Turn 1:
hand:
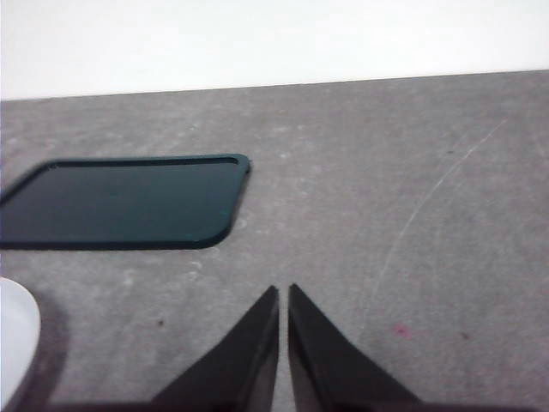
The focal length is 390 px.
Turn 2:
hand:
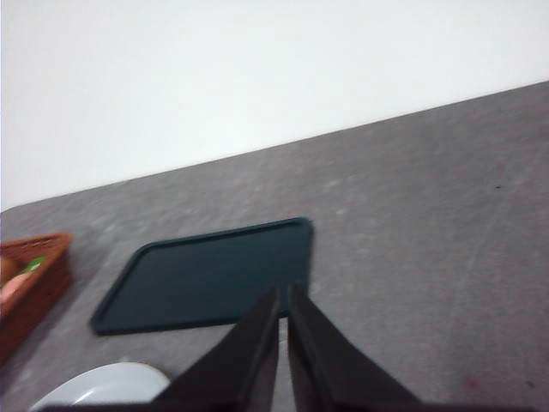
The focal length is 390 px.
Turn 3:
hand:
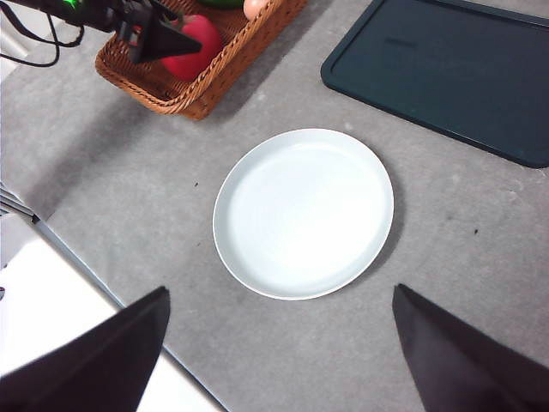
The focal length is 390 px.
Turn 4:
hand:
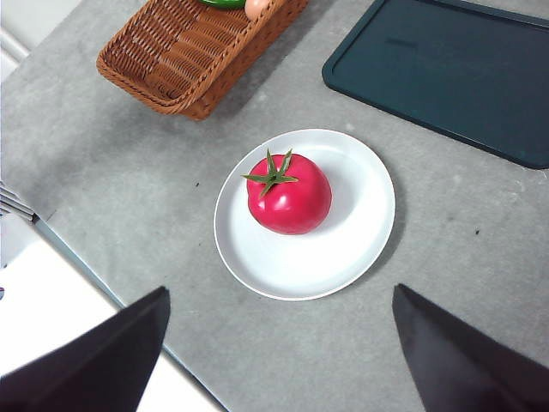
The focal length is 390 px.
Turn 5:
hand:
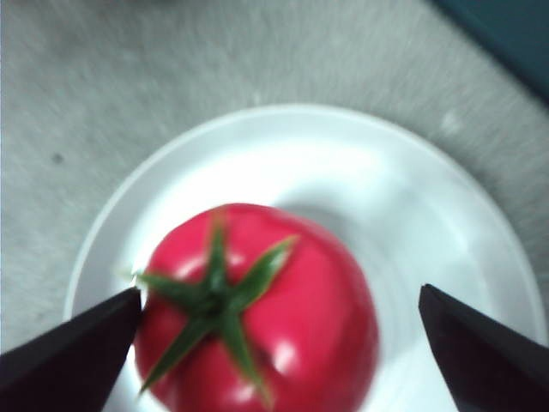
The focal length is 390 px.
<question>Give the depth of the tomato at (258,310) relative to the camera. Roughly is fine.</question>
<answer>102 millimetres.</answer>
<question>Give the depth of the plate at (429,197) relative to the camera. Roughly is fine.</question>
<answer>163 millimetres.</answer>
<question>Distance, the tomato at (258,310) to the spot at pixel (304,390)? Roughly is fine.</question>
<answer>23 millimetres.</answer>
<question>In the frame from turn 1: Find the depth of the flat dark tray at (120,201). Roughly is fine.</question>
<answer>400 millimetres.</answer>
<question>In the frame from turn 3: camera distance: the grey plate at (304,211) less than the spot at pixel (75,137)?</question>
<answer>Yes.</answer>
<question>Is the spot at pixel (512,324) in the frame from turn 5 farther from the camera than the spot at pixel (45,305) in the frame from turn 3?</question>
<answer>No.</answer>
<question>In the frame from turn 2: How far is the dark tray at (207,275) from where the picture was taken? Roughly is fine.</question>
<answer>479 millimetres.</answer>
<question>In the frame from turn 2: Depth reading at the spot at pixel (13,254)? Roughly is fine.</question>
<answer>583 millimetres.</answer>
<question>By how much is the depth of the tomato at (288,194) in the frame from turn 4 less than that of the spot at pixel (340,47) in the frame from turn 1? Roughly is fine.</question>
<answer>307 millimetres.</answer>
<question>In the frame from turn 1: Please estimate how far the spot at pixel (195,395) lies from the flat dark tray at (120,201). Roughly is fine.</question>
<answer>366 millimetres.</answer>
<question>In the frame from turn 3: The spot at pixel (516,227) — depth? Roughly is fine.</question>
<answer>335 millimetres.</answer>
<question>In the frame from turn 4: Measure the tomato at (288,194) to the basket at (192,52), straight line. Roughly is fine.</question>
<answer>325 millimetres.</answer>
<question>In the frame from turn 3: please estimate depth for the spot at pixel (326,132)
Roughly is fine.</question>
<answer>413 millimetres.</answer>
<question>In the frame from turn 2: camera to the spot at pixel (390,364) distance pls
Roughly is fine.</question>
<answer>314 millimetres.</answer>
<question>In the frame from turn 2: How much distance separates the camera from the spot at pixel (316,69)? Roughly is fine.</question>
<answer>685 millimetres.</answer>
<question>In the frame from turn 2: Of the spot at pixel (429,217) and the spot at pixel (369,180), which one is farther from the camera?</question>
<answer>The spot at pixel (369,180).</answer>
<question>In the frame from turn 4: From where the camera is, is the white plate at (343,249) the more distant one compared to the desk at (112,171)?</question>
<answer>No.</answer>
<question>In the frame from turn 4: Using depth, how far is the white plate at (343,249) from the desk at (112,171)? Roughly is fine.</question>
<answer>328 millimetres.</answer>
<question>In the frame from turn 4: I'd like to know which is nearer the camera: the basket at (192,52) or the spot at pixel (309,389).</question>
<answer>The spot at pixel (309,389).</answer>
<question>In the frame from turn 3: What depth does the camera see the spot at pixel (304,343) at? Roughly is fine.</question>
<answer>349 millimetres.</answer>
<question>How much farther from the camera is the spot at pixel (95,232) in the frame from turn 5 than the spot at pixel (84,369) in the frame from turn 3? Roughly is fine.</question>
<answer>91 millimetres.</answer>
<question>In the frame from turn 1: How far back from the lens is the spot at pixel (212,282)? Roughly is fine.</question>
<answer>297 millimetres.</answer>
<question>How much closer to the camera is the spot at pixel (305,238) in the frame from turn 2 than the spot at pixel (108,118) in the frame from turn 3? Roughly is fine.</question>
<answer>82 millimetres.</answer>
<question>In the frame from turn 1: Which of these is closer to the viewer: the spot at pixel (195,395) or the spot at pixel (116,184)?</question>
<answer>The spot at pixel (195,395).</answer>
